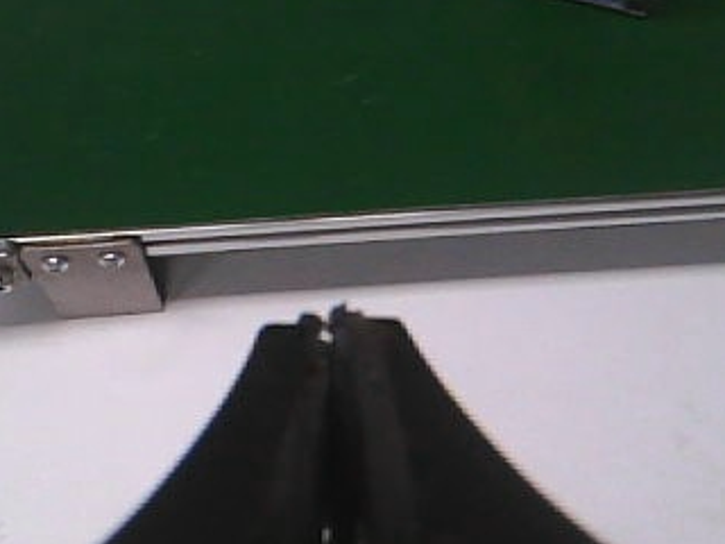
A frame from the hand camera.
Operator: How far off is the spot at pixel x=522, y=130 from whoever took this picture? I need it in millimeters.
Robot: about 320 millimeters
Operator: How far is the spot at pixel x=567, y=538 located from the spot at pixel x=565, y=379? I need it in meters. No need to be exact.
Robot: about 0.30 meters
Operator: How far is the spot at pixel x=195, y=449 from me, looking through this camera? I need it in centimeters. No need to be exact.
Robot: about 9 centimeters
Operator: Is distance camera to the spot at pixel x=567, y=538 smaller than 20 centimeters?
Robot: yes
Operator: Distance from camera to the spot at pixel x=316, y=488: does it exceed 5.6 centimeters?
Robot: yes
